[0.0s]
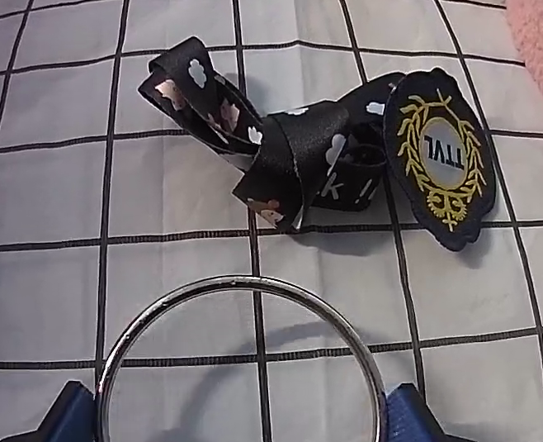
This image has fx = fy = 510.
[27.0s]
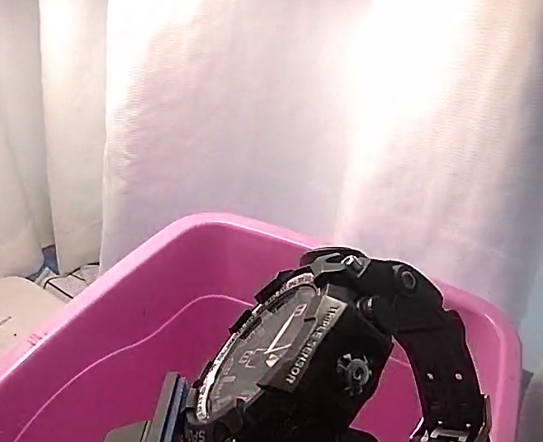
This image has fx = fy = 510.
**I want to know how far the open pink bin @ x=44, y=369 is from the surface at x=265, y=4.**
About 27.5 cm.

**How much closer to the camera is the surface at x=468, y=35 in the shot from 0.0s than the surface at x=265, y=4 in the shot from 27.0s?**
12.6 cm.

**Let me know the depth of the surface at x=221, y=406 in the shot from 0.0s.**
About 13.4 cm.

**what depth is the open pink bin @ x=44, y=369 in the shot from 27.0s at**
About 25.5 cm.

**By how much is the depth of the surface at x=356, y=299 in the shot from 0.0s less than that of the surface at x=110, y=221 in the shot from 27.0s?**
22.9 cm.

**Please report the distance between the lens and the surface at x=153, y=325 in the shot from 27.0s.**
About 34.6 cm.

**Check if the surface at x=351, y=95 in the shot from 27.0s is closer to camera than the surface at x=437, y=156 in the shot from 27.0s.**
No.

